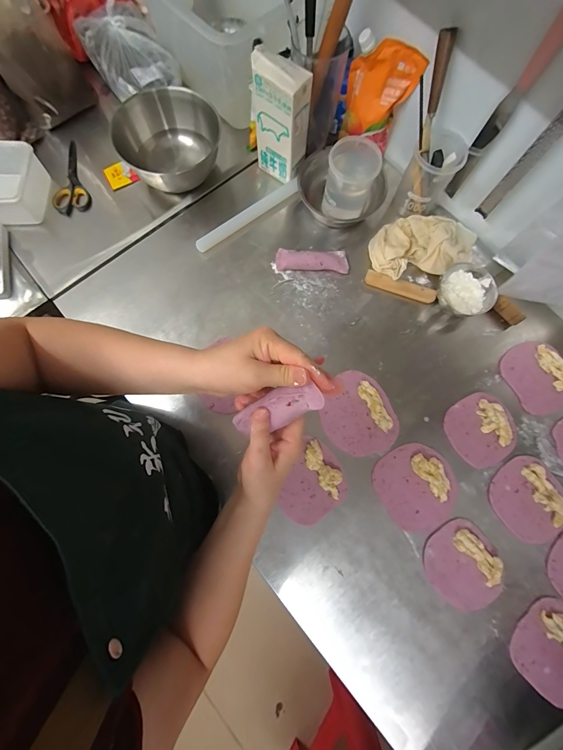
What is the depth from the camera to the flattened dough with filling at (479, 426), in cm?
59.0
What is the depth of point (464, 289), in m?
0.605
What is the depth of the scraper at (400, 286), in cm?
65.8
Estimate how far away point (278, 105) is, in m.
0.589
